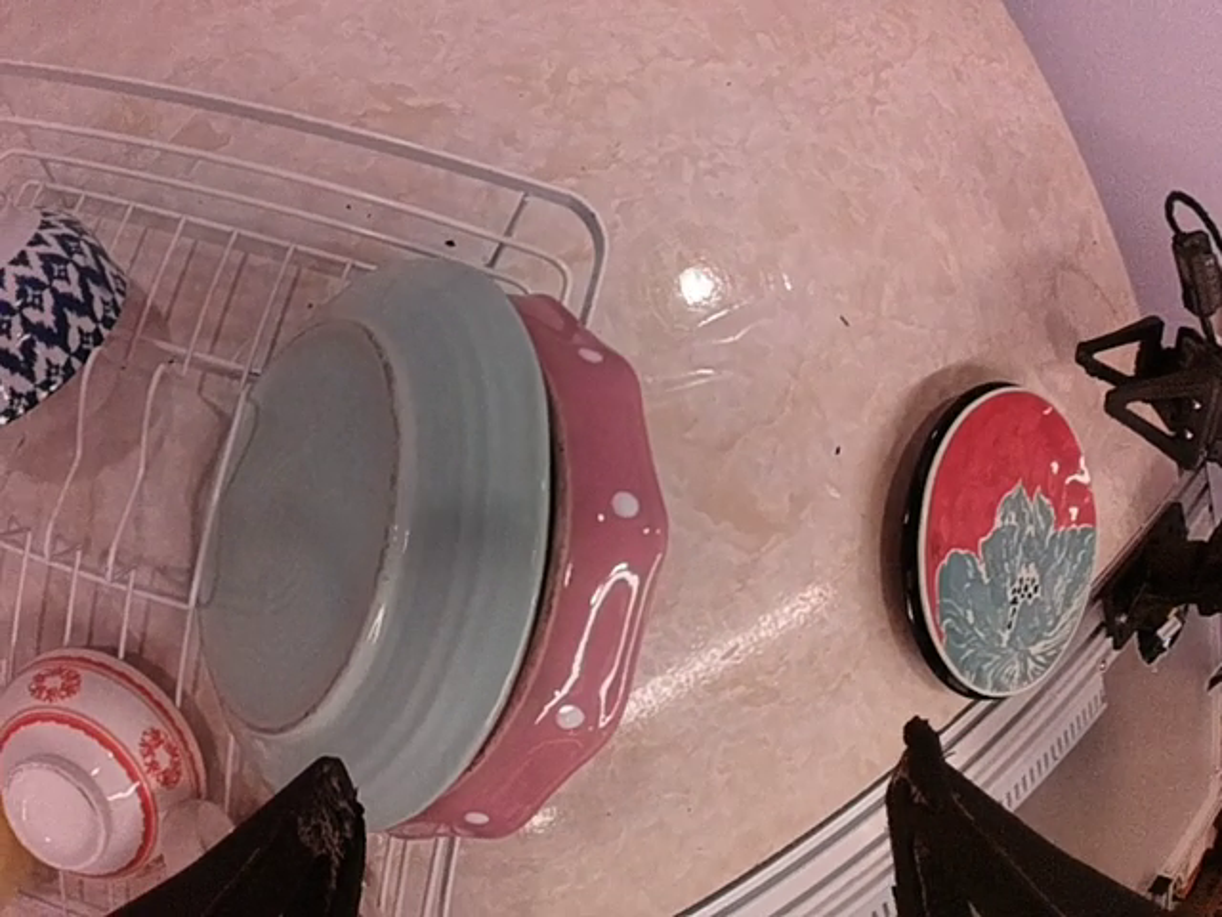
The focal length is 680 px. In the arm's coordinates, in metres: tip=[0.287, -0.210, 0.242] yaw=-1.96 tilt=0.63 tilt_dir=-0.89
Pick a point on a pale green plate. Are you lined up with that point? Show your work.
Pale green plate: at (382, 556)
Where the gripper would land if it went straight down: (531, 697)
Gap right in the picture ≈ -0.034 m
Gap up in the picture ≈ 0.035 m
Picture right, in the arm's axes = (cos(yaw), sin(yaw)) = (cos(-1.96), sin(-1.96)) = (-0.379, -0.925)
Picture up, in the arm's axes = (-sin(yaw), cos(yaw)) = (0.925, -0.379)
Move = gap right × picture right + gap up × picture up = -0.034 × (-0.379, -0.925) + 0.035 × (0.925, -0.379) = (0.045, 0.018) m
Goal = tip + move = (0.287, -0.210) + (0.045, 0.018) = (0.332, -0.192) m
Distance to move = √(0.045² + 0.018²) = 0.048 m
Lined up (within 0.02 m)? 0.048 ≥ 0.02, so no
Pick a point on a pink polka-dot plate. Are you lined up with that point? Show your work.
Pink polka-dot plate: at (608, 574)
Where the gripper would land if it went straight down: (531, 697)
Gap right in the picture ≈ 0.020 m
Gap up in the picture ≈ 0.030 m
Picture right, in the arm's axes = (cos(yaw), sin(yaw)) = (cos(-1.96), sin(-1.96)) = (-0.379, -0.925)
Picture up, in the arm's axes = (-sin(yaw), cos(yaw)) = (0.925, -0.379)
Move = gap right × picture right + gap up × picture up = 0.020 × (-0.379, -0.925) + 0.030 × (0.925, -0.379) = (0.020, -0.030) m
Goal = tip + move = (0.287, -0.210) + (0.020, -0.030) = (0.307, -0.240) m
Distance to move = √(0.020² + (-0.030)²) = 0.036 m
Lined up (within 0.02 m)? 0.036 ≥ 0.02, so no
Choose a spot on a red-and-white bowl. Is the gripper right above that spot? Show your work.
Red-and-white bowl: at (79, 774)
Where the gripper would land if it went straight down: (531, 697)
Gap right in the picture ≈ -0.168 m
Gap up in the picture ≈ -0.058 m
Picture right, in the arm's axes = (cos(yaw), sin(yaw)) = (cos(-1.96), sin(-1.96)) = (-0.379, -0.925)
Picture up, in the arm's axes = (-sin(yaw), cos(yaw)) = (0.925, -0.379)
Move = gap right × picture right + gap up × picture up = -0.168 × (-0.379, -0.925) + (-0.058) × (0.925, -0.379) = (0.010, 0.177) m
Goal = tip + move = (0.287, -0.210) + (0.010, 0.177) = (0.297, -0.033) m
Distance to move = √(0.010² + 0.177²) = 0.177 m
Lined up (within 0.02 m)? 0.177 ≥ 0.02, so no
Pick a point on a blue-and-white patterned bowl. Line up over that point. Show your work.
Blue-and-white patterned bowl: at (48, 306)
Where the gripper would land if it went straight down: (531, 697)
Gap right in the picture ≈ -0.163 m
Gap up in the picture ≈ 0.117 m
Picture right, in the arm's axes = (cos(yaw), sin(yaw)) = (cos(-1.96), sin(-1.96)) = (-0.379, -0.925)
Picture up, in the arm's axes = (-sin(yaw), cos(yaw)) = (0.925, -0.379)
Move = gap right × picture right + gap up × picture up = -0.163 × (-0.379, -0.925) + 0.117 × (0.925, -0.379) = (0.170, 0.106) m
Goal = tip + move = (0.287, -0.210) + (0.170, 0.106) = (0.457, -0.104) m
Distance to move = √(0.170² + 0.106²) = 0.200 m
Lined up already (within 0.02 m)? 0.200 ≥ 0.02, so no
